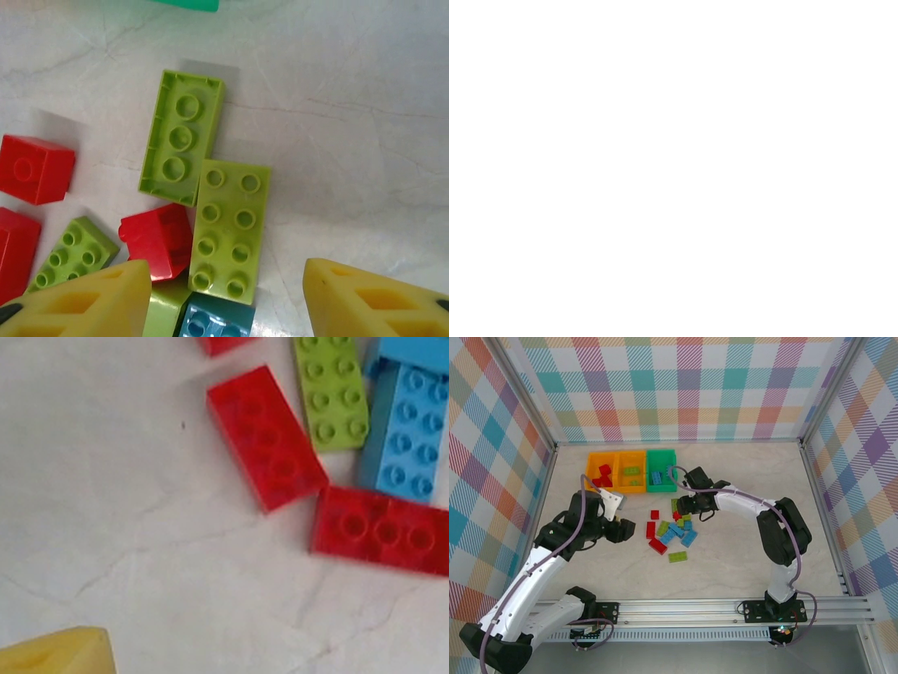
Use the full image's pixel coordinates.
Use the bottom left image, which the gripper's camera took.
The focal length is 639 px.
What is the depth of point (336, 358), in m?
0.324
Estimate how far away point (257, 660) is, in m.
0.285
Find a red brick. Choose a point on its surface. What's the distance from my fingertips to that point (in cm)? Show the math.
Where the fingertips would meet: at (305, 661), depth ≈ 9.3 cm
Red brick: at (383, 528), depth ≈ 29.2 cm
Forward = object depth − fingertip depth = 29.2 − 9.3 = 19.9 cm
Right of the fingertips ≈ 3.7 cm
Down from the fingertips ≈ 1.5 cm
Distance = √(forward² + right² + down²) = √(19.9² + 3.7² + 1.5²) = 20.3 cm
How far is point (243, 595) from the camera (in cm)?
29.2
